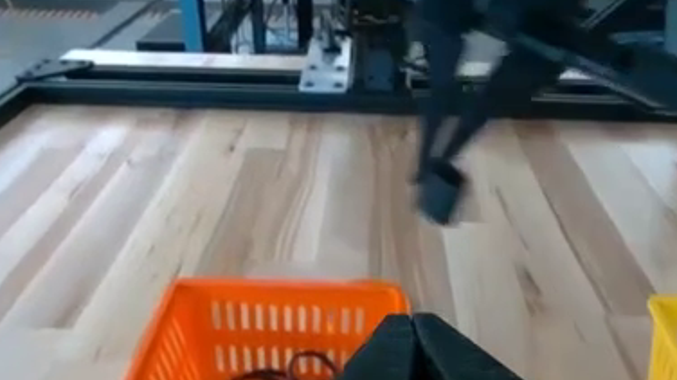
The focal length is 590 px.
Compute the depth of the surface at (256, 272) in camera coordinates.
37.9 cm
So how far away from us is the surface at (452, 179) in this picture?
28.2 cm
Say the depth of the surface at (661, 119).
60.1 cm
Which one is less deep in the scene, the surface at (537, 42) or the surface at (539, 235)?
the surface at (537, 42)
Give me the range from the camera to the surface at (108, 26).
396.7 cm
